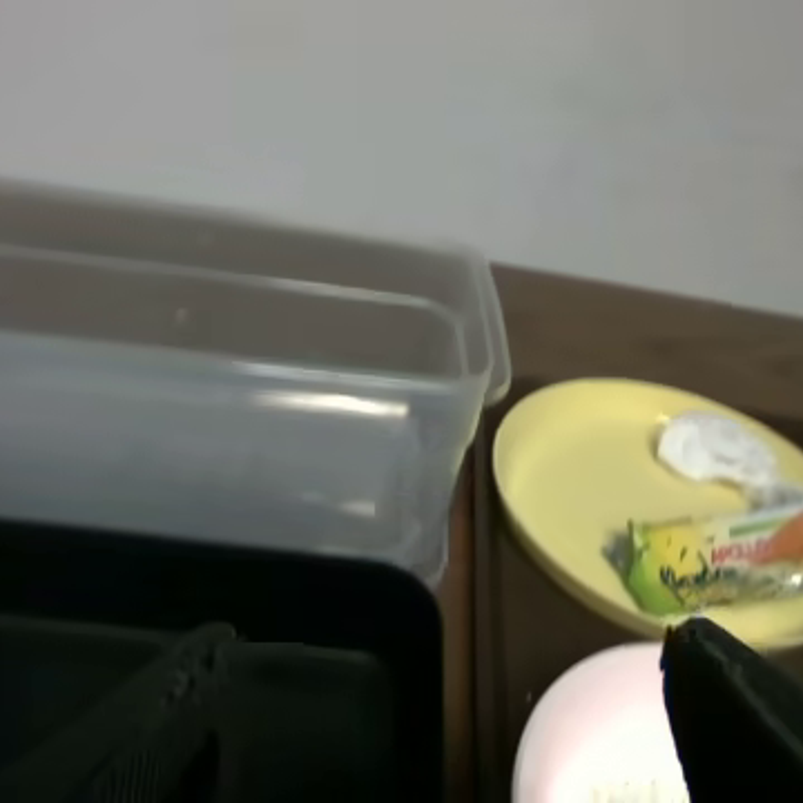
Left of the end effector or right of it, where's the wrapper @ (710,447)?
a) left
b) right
b) right
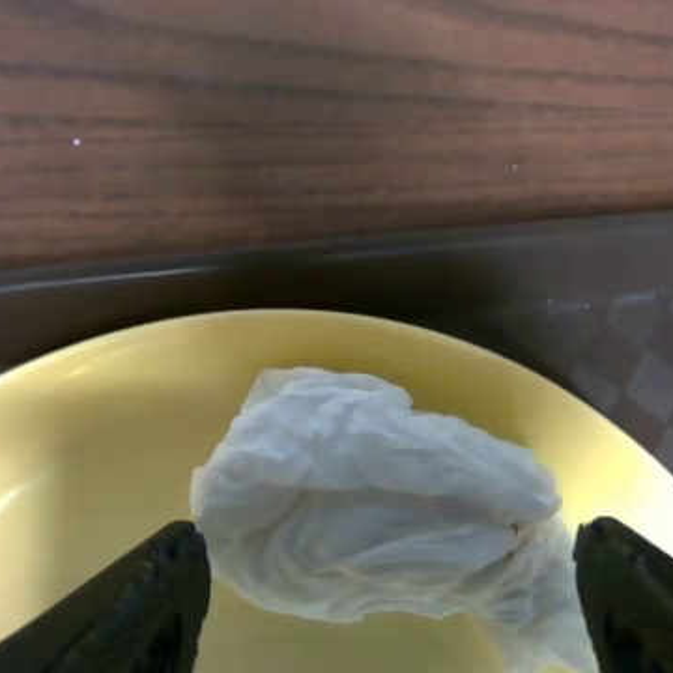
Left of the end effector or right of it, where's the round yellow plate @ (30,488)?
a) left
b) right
a) left
